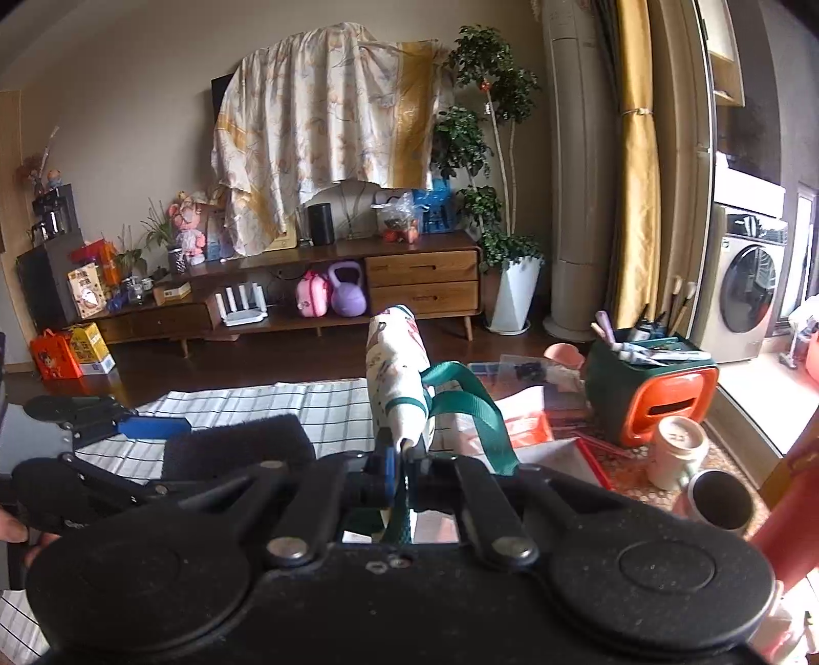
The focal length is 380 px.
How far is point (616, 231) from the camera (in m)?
1.345
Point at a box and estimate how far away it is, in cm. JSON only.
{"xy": [89, 347], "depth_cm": 165.8}
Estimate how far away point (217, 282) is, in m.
1.764
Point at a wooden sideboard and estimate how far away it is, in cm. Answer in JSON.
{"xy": [430, 275], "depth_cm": 163.8}
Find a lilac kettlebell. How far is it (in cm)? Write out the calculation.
Pixel: (348, 301)
Endpoints: (343, 261), (350, 316)
Size in pixels = √((350 − 343)² + (316 − 261)²) = 55 px
True size ≈ 25.6 cm
Distance = focal length × true size ÷ size in pixels = 380 × 25.6 ÷ 55 = 176.9 cm
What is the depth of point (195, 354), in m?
1.876
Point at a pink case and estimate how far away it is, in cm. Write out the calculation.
Pixel: (314, 289)
Endpoints: (312, 271), (312, 317)
Size in pixels = 317 − 271 = 46 px
True size ≈ 21.2 cm
Distance = focal length × true size ÷ size in pixels = 380 × 21.2 ÷ 46 = 175.1 cm
